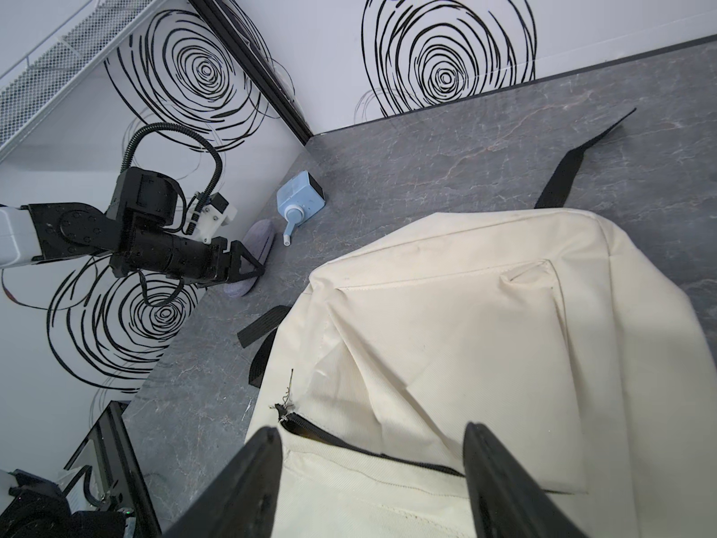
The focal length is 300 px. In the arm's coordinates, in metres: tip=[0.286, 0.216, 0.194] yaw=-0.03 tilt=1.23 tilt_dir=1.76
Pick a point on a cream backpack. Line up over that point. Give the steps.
Cream backpack: pixel (486, 303)
Spot straight below the gripper: (509, 499)
Offset right in the picture: about 0.027 m (measured parallel to the ground, though from here the point appears left of the landing spot)
Offset up in the picture: about 0.117 m
Picture right, in the arm's axes = (cos(yaw), sin(yaw)) = (cos(-0.03), sin(-0.03)) = (1.000, -0.030)
Picture up, in the arm's axes = (-sin(yaw), cos(yaw)) = (0.030, 1.000)
Move = offset right * picture right + offset up * picture up = 0.027 * (1.000, -0.030) + 0.117 * (0.030, 1.000) = (0.031, 0.116) m
Goal = tip + move = (0.286, 0.216) + (0.031, 0.116) = (0.317, 0.332) m
Length of the move = sqrt(0.031^2 + 0.116^2) = 0.120 m
Lined up already (within 0.02 m)? 0.120 >= 0.02, so no
